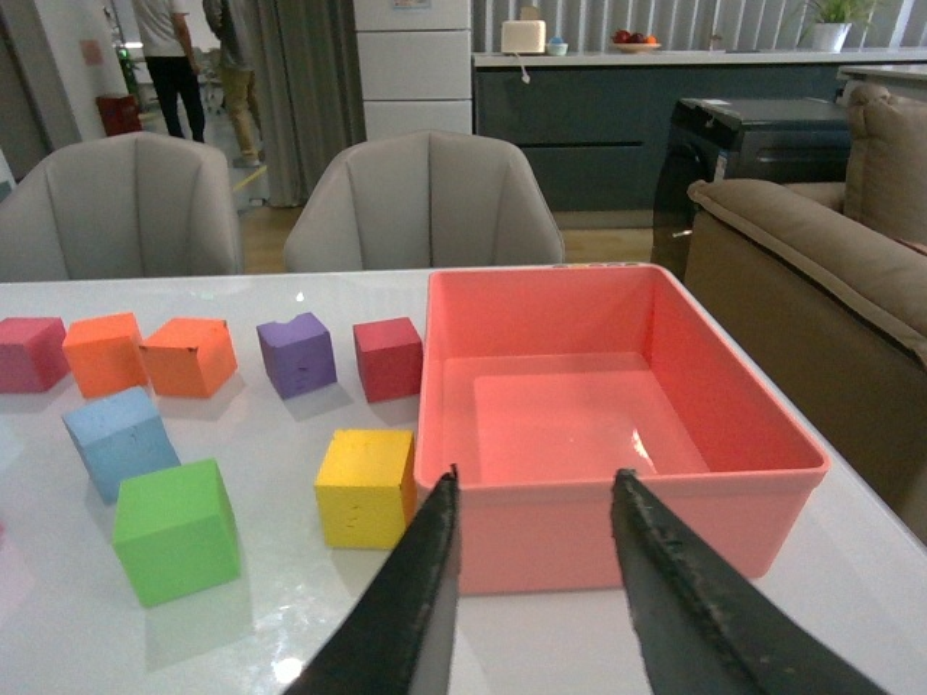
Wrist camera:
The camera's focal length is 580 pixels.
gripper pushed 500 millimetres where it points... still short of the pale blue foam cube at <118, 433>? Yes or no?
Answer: no
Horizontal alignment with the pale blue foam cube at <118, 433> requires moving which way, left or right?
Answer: left
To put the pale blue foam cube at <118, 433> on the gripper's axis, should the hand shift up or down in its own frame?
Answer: down
